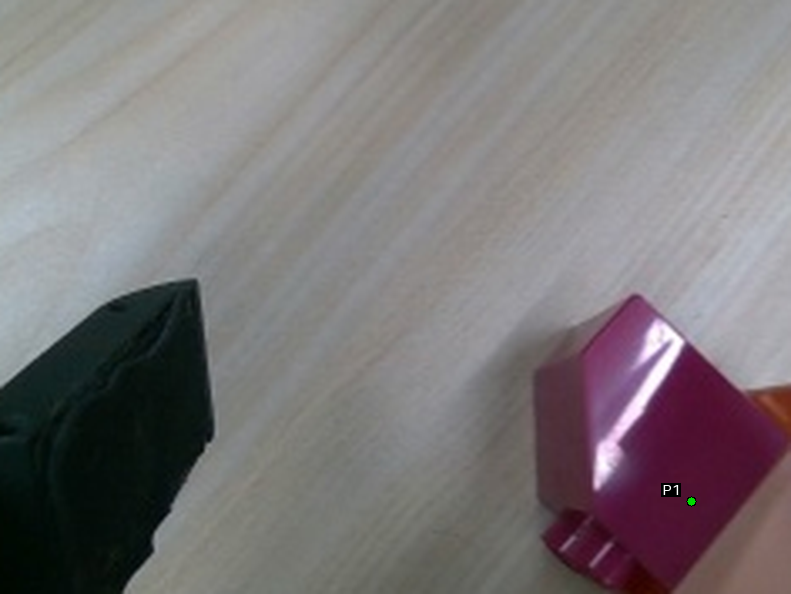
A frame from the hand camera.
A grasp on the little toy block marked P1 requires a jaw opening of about 0.039 m.
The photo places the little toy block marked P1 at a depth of 0.102 m.
